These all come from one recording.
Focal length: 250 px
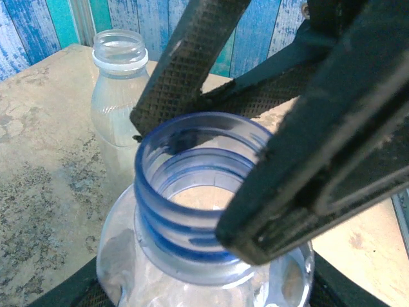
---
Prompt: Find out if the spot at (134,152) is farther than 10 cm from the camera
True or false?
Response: True.

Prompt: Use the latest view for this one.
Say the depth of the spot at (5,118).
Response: Approx. 41.0 cm.

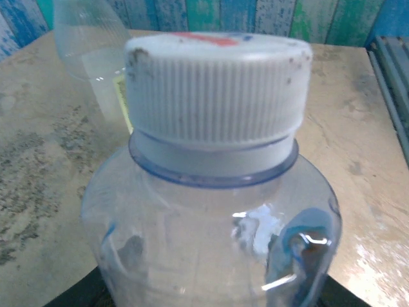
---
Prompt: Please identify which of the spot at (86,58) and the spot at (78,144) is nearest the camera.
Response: The spot at (86,58).

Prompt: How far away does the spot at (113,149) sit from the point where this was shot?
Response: Approx. 30.8 cm.

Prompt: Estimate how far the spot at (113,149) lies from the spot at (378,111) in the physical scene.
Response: Approx. 37.0 cm.

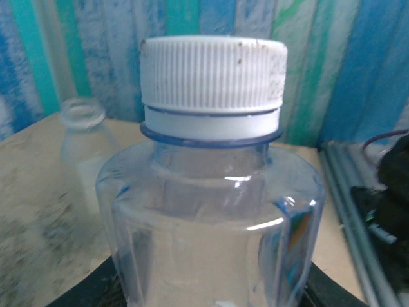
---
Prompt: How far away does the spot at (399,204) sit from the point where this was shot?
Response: Approx. 32.5 cm.

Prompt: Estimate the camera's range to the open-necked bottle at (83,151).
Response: Approx. 25.0 cm.

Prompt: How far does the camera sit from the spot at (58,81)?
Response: Approx. 71.0 cm.

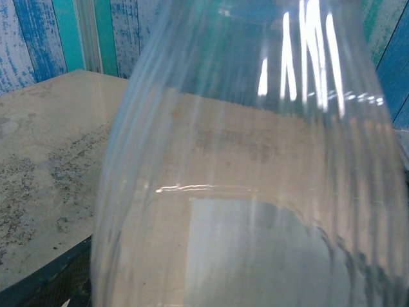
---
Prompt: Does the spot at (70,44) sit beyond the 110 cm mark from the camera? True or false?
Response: False.

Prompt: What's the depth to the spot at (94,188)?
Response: Approx. 32.0 cm.

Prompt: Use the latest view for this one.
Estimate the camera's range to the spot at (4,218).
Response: Approx. 26.7 cm.

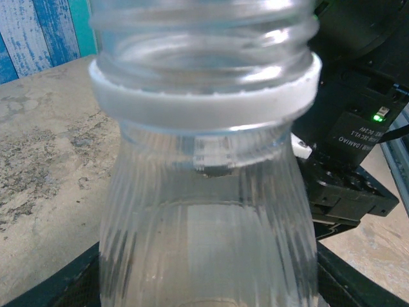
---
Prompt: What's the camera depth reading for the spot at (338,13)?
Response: Approx. 9.4 cm.

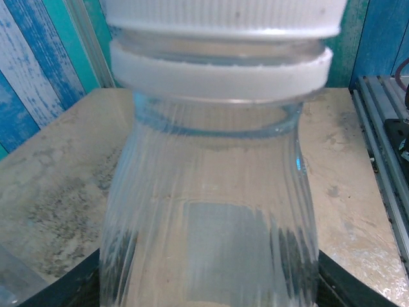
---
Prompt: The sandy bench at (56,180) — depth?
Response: Approx. 45.4 cm.

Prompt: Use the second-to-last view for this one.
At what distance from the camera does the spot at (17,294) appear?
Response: Approx. 18.7 cm.

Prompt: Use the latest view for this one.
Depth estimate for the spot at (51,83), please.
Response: Approx. 65.5 cm.

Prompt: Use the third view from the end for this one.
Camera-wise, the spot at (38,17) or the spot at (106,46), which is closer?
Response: The spot at (38,17).

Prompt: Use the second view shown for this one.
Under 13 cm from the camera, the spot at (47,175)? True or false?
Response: False.

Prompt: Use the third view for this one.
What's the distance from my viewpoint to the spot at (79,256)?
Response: Approx. 32.5 cm.

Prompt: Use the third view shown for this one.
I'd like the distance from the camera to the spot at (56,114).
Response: Approx. 69.6 cm.

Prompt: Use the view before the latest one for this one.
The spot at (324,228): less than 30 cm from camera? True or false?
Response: True.

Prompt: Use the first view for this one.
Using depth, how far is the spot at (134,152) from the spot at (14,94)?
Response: Approx. 38.4 cm.

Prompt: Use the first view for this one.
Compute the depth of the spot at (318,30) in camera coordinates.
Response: Approx. 8.8 cm.

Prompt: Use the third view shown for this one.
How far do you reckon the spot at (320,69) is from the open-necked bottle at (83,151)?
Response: Approx. 52.6 cm.

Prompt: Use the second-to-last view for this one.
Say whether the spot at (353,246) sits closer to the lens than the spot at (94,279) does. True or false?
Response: False.

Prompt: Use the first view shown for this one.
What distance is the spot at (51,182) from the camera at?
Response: Approx. 32.7 cm.

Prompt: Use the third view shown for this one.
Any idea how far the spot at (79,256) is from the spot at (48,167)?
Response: Approx. 24.0 cm.

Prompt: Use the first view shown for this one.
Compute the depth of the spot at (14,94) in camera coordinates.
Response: Approx. 45.8 cm.

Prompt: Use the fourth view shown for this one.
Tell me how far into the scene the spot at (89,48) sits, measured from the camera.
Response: Approx. 70.4 cm.

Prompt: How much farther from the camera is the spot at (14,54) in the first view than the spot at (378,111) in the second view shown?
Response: 15.5 cm.

